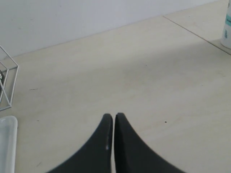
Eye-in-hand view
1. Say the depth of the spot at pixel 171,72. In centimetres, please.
40.7 cm
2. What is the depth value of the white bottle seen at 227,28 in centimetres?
42.6 cm
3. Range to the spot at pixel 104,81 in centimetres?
42.6 cm
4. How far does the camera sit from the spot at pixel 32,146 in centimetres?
31.6 cm
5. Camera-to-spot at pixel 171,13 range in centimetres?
68.1 cm
